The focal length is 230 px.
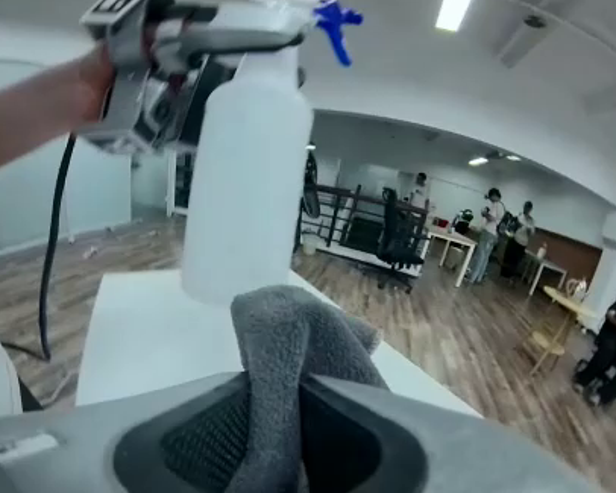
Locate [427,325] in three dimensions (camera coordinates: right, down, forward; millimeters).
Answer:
(1172, 750, 2075)

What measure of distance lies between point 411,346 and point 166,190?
4700 mm

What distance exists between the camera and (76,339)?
3.069 feet

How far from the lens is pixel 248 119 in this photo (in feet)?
0.428

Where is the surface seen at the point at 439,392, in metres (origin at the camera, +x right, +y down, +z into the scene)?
(0.263, 0.276, 0.375)

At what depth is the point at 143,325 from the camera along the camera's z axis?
37.5 cm

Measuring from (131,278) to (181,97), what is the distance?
0.560 m

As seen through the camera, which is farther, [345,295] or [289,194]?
[345,295]

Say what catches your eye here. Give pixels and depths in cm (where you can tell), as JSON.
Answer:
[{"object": "cloth", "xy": [281, 384]}, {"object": "bottle", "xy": [242, 170], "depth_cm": 13.3}]

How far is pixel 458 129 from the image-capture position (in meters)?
2.688

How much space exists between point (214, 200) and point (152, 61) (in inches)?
4.90

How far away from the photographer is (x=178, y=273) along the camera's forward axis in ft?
1.987

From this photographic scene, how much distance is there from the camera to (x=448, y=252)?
418.6cm

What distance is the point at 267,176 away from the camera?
0.457ft

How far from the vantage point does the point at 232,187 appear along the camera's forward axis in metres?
0.134

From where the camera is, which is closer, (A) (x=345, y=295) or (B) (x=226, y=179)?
(B) (x=226, y=179)

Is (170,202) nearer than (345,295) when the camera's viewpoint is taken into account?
No

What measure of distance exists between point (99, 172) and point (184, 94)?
386.6 cm
